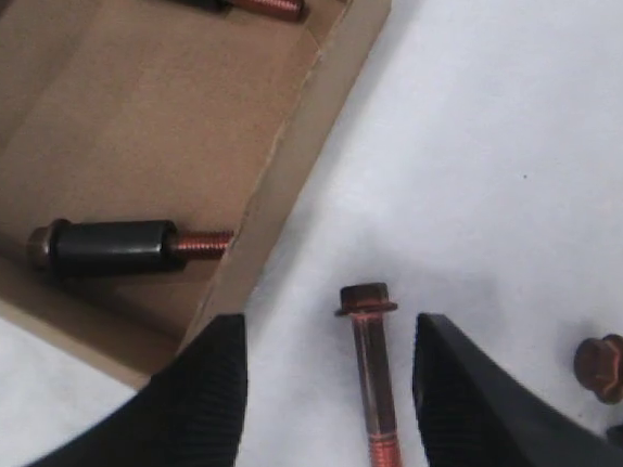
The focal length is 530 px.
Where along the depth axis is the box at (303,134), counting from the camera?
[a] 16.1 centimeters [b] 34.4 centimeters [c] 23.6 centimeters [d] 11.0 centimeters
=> [a] 16.1 centimeters
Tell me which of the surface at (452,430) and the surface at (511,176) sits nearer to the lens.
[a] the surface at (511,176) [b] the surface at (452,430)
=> [b] the surface at (452,430)
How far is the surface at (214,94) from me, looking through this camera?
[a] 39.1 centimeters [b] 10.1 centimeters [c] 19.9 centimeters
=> [c] 19.9 centimeters
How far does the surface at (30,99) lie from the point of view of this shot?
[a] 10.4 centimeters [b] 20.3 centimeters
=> [b] 20.3 centimeters
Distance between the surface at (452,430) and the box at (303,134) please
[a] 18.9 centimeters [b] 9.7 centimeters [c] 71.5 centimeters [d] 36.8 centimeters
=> [b] 9.7 centimeters
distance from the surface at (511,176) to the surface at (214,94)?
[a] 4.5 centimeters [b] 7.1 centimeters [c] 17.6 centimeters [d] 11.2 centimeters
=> [d] 11.2 centimeters
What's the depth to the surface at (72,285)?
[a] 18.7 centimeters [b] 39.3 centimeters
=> [a] 18.7 centimeters
